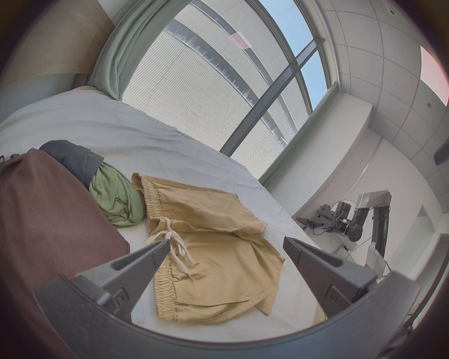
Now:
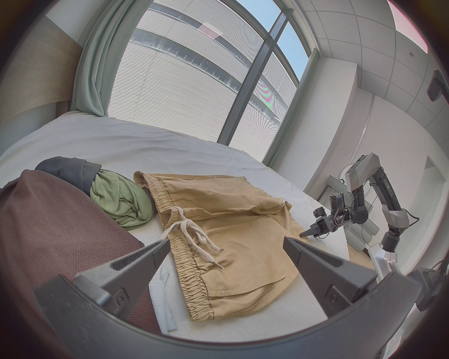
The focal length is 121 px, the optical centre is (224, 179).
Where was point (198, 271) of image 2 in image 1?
[172, 278]
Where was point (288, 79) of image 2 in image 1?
[303, 106]
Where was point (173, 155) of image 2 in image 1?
[174, 158]
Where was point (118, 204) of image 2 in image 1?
[113, 203]
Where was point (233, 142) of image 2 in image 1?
[236, 154]
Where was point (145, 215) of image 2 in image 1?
[136, 218]
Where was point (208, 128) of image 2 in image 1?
[214, 135]
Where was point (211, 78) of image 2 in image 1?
[229, 88]
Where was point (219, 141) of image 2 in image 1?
[222, 151]
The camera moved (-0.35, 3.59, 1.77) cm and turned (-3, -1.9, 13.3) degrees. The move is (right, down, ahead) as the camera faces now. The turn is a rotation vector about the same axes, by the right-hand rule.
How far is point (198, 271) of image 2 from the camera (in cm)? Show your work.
Same point in image 1: (172, 278)
Lens distortion: too large to triangulate
Depth: about 14.4 cm
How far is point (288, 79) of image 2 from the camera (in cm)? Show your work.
Same point in image 1: (303, 106)
Lens distortion: too large to triangulate
Depth: about 154.8 cm
